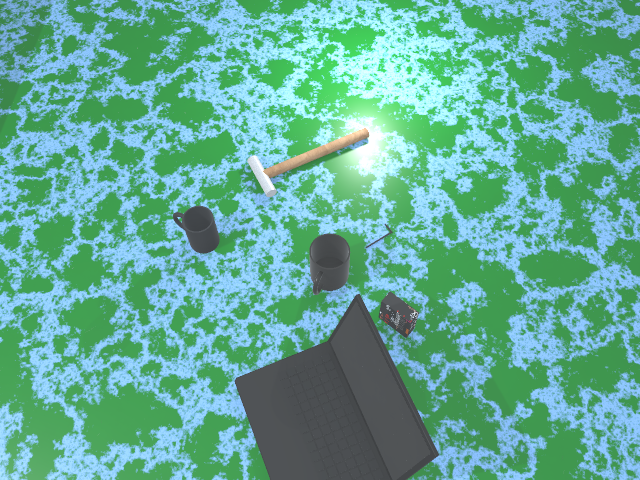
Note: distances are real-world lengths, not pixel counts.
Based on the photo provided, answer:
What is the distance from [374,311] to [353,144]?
44.5cm

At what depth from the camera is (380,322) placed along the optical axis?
54.06 inches

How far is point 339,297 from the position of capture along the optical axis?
140.2cm

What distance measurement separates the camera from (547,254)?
1.448m

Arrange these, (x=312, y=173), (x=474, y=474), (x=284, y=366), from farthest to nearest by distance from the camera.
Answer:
(x=312, y=173), (x=284, y=366), (x=474, y=474)

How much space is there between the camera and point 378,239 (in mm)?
1467

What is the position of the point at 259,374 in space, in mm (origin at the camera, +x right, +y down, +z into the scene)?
(-122, 271, 1308)

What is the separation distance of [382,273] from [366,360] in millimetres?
275

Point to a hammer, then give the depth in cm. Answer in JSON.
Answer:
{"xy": [300, 160], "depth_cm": 155.1}

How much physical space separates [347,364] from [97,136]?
86.0cm

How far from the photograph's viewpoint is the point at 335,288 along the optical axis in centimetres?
140.3

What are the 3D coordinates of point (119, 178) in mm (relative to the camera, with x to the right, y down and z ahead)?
(-481, -147, 1558)

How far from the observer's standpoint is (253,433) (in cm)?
125.3

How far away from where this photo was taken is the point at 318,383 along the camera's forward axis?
1297 mm

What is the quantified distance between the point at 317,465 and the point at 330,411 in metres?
0.105

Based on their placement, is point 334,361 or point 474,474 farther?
point 334,361

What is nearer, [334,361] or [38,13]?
[334,361]

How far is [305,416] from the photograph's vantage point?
4.152ft
